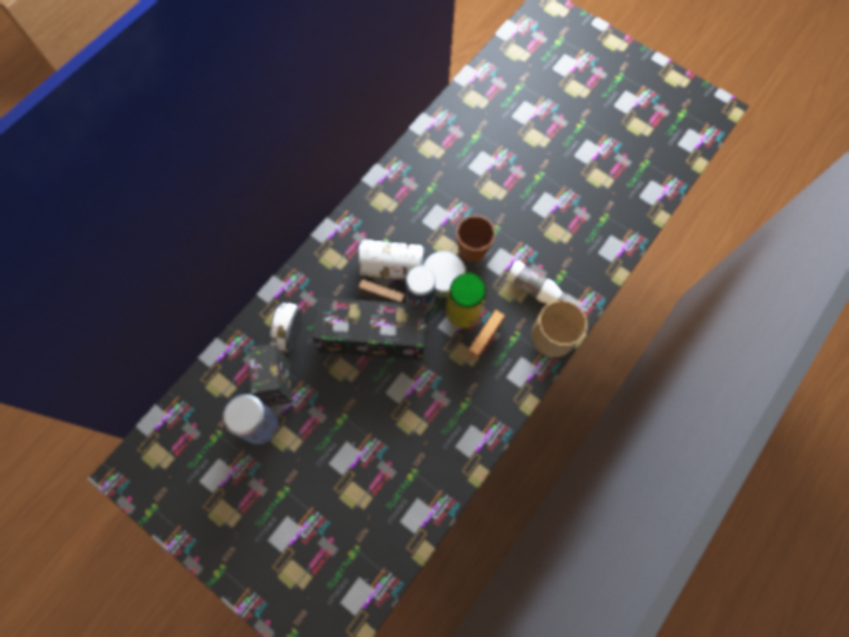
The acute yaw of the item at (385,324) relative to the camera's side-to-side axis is 4 deg.
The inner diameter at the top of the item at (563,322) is 0.082 meters.
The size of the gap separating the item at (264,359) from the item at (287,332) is 0.011 meters.
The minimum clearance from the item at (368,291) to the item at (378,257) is 0.018 meters.
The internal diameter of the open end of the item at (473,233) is 0.068 meters.
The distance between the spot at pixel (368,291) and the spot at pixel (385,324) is 0.100 meters.
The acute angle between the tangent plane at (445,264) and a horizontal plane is 0 deg.
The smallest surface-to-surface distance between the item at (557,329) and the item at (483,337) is 0.060 meters.
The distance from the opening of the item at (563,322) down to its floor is 0.079 meters.
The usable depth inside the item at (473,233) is 0.067 meters.
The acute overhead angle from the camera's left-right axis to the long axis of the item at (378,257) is 6 deg.
